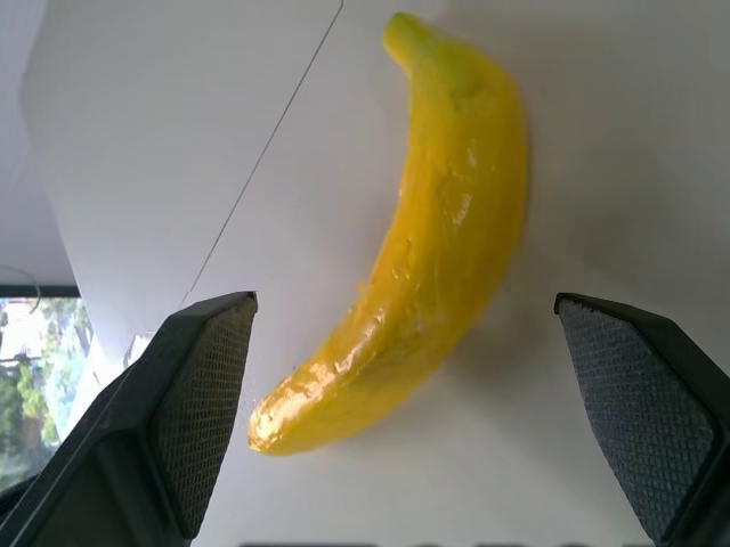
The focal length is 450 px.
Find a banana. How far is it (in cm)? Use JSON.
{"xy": [411, 251], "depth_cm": 10.5}
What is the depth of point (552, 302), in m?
0.109
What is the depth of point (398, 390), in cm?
12.2
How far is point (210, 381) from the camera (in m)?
0.074
